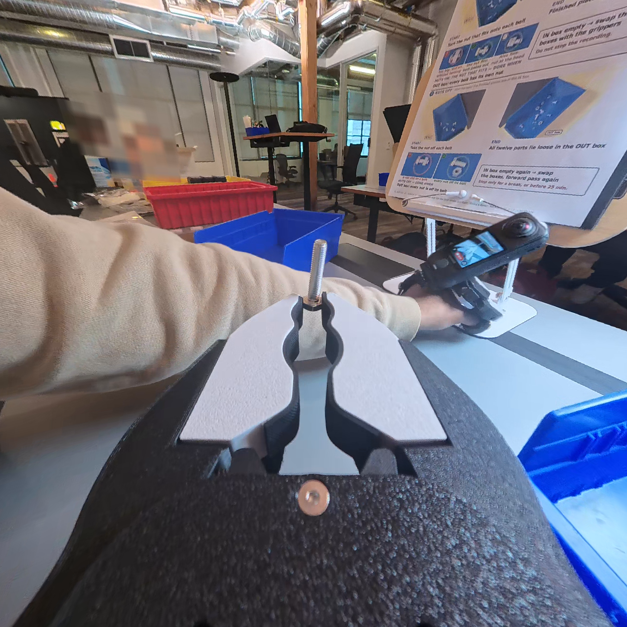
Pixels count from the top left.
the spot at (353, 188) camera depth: 228.0 cm
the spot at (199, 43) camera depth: 462.1 cm
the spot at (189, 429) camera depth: 6.6 cm
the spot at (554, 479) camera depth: 18.4 cm
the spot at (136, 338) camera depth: 18.2 cm
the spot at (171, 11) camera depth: 391.0 cm
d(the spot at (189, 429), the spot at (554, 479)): 24.8 cm
